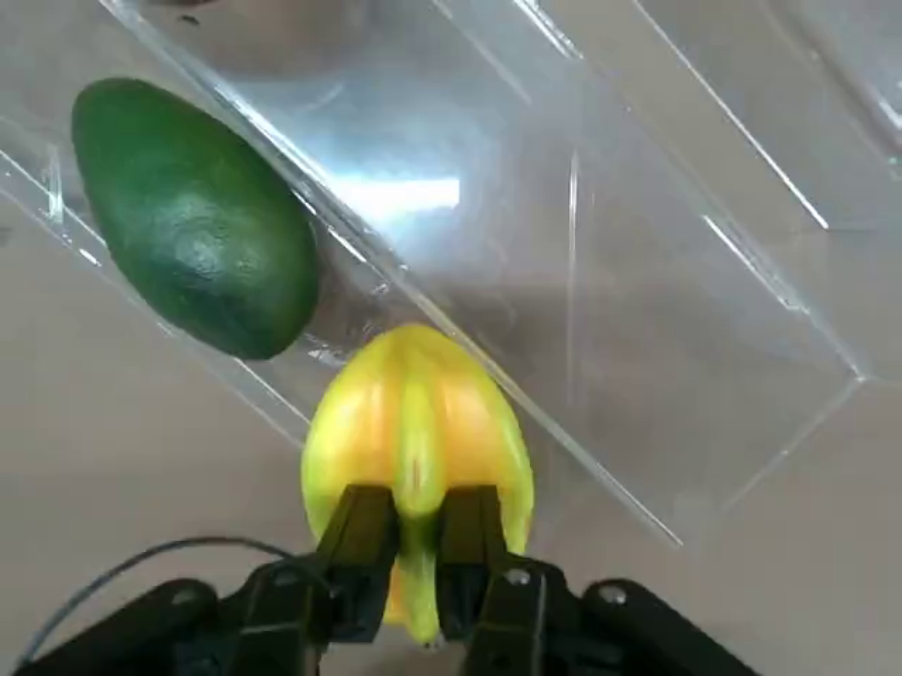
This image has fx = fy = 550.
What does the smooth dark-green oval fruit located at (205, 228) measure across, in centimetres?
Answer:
I'd say 5.2 cm.
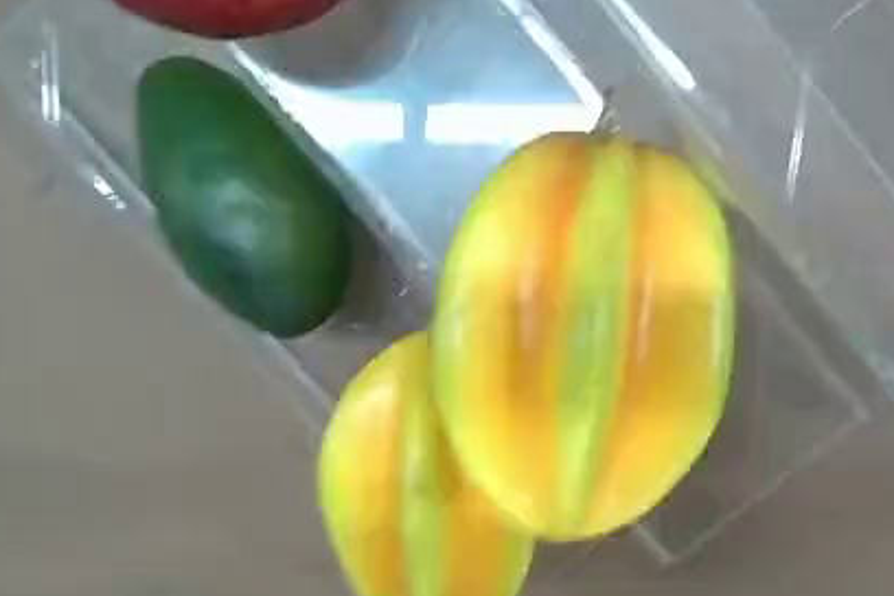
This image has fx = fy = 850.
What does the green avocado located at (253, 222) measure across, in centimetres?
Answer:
I'd say 5.0 cm.
